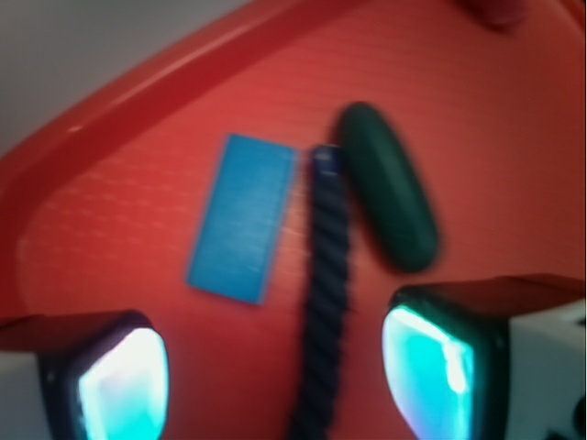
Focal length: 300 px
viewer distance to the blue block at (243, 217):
12 centimetres
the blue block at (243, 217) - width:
3 centimetres
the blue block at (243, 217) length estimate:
6 centimetres
